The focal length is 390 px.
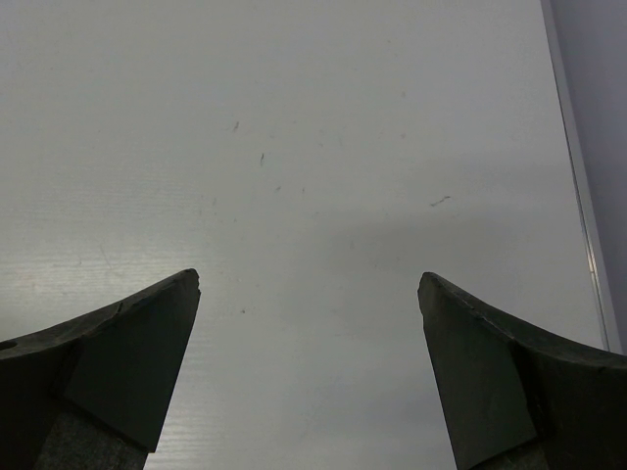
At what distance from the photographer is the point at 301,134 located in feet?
1.06

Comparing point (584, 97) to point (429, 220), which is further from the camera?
point (584, 97)

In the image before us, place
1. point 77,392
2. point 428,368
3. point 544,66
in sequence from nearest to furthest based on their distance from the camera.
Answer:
point 77,392
point 428,368
point 544,66

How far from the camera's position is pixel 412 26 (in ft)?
1.16

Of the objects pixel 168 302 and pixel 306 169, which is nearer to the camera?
pixel 168 302

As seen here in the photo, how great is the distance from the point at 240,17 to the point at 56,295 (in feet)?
0.91

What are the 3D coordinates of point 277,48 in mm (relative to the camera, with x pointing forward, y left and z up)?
(339, 39, 163)

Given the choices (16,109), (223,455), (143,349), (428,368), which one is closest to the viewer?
(143,349)

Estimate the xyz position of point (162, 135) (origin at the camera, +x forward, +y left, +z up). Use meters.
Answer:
(0.314, 0.131, 0.080)

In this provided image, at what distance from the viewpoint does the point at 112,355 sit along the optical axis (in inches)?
3.55

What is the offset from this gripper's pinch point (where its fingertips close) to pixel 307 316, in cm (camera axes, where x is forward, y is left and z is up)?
(14.0, 0.5, -4.4)

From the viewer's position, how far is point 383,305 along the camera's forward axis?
11.61 inches

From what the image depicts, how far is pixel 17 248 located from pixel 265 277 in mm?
187

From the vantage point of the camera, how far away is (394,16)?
35.5cm

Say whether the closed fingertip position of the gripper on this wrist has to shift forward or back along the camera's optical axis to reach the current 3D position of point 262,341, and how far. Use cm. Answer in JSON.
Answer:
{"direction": "forward", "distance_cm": 13.4}

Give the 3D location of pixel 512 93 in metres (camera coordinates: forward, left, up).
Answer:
(0.345, -0.173, 0.126)

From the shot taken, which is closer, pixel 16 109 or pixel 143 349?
pixel 143 349

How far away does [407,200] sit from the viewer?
1.034 ft

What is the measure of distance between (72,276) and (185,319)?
201mm

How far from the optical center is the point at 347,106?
0.33 meters

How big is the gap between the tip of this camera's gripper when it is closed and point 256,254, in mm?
155

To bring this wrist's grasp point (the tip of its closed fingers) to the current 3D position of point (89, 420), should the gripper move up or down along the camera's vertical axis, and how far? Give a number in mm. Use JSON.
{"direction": "down", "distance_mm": 22}

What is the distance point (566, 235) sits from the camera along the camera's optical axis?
31.8 cm

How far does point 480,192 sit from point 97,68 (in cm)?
34.0

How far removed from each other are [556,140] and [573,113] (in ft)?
0.25

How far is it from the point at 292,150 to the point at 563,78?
0.27 meters

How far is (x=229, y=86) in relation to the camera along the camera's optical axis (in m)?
0.33
